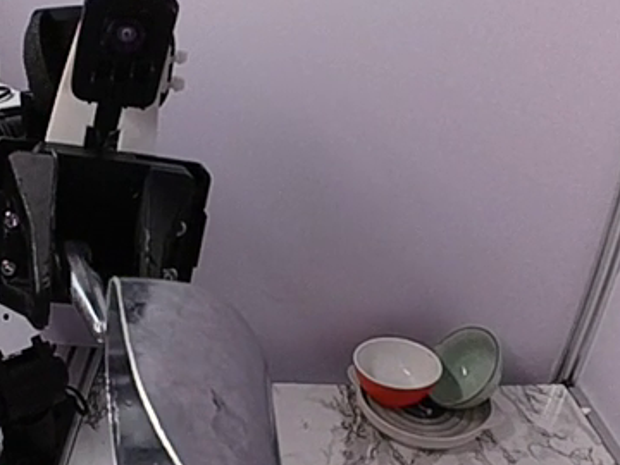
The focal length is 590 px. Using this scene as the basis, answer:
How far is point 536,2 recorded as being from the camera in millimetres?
695

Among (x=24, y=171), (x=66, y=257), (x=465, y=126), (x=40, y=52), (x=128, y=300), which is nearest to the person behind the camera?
(x=128, y=300)

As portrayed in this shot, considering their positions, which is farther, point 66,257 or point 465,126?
point 465,126

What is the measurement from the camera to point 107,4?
0.203 m

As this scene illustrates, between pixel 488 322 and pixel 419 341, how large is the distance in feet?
0.363

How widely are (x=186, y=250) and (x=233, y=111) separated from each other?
0.467 meters

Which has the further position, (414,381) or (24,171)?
(414,381)

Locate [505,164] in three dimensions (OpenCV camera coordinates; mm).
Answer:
(265, -94, 775)

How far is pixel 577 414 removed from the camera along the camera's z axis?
0.793 m

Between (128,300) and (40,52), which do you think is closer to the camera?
(128,300)

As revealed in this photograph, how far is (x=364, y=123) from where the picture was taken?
2.417 feet

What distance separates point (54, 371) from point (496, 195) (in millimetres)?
601

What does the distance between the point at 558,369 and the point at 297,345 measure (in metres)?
0.447

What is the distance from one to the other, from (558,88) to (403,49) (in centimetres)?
22.5

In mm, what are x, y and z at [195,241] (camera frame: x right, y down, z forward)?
(-55, 4, 283)

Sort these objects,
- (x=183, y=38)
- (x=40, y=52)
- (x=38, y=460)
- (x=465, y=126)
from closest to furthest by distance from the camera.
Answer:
(x=40, y=52) < (x=38, y=460) < (x=183, y=38) < (x=465, y=126)

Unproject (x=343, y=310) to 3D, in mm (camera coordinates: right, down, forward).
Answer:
(48, 110, 833)

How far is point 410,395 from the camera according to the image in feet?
2.377

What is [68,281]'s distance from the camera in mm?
242

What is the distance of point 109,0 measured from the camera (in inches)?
7.97

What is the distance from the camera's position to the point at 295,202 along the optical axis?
76.7cm

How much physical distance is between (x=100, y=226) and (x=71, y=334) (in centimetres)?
63.5

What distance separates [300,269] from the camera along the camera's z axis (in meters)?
0.802
